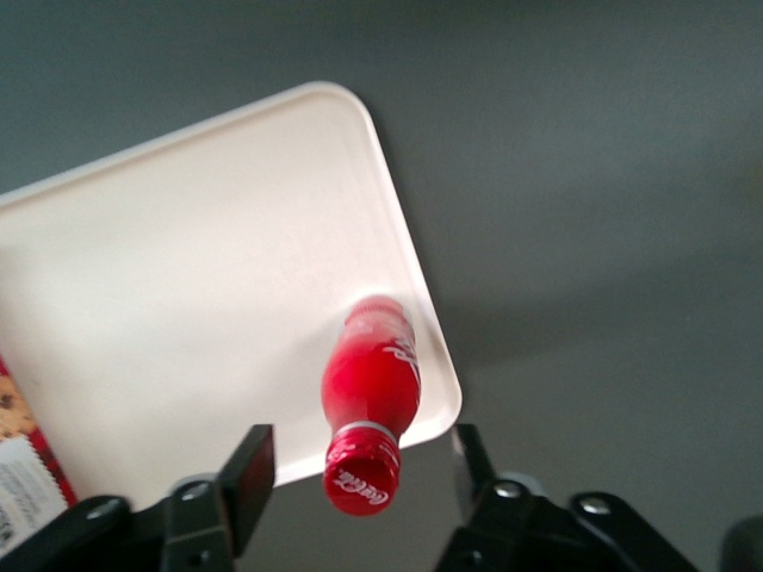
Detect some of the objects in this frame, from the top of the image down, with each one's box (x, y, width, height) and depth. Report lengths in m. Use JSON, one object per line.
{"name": "white tray", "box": [0, 83, 460, 425], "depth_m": 0.325}
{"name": "red bottle", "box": [322, 296, 99, 220], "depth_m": 0.196}
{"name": "red cookie package", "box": [0, 356, 76, 203], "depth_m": 0.316}

